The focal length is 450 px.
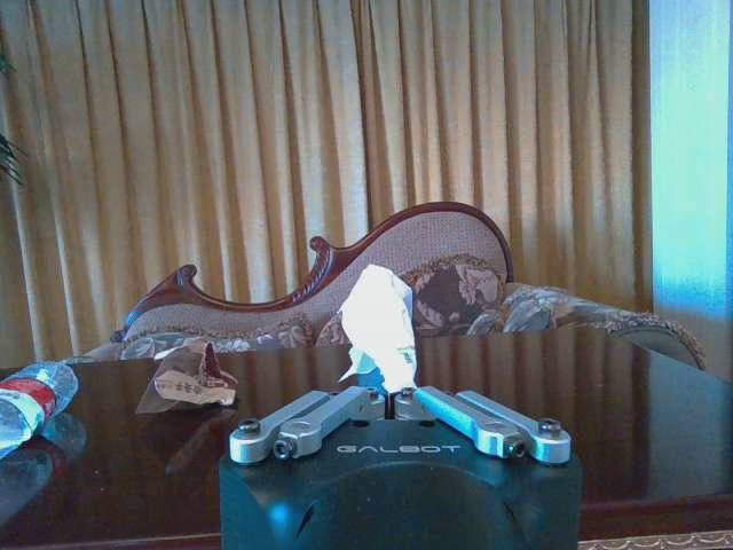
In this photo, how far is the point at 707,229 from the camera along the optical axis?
1.722 metres

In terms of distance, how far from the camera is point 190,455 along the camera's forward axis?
15.47 inches

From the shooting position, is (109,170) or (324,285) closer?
(324,285)

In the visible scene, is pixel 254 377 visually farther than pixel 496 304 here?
No

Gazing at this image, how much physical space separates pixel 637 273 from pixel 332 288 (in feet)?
5.792

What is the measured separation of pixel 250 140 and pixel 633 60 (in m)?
2.108

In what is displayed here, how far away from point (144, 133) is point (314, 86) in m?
0.930

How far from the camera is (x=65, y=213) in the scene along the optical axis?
7.814ft

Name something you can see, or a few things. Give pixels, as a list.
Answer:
- white crumpled paper wad [379,328]

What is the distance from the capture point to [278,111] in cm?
235.5

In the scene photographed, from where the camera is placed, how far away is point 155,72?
2.325 meters

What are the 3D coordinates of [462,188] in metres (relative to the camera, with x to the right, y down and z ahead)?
(0.556, -0.490, 2.470)

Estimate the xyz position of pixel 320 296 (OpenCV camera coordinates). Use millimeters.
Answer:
(-174, 80, 1895)

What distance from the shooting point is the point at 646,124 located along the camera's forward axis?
2401mm

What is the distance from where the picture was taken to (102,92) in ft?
7.615

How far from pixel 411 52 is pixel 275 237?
1235mm

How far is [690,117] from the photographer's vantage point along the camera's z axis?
5.856 ft

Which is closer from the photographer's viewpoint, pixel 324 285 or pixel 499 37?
pixel 324 285
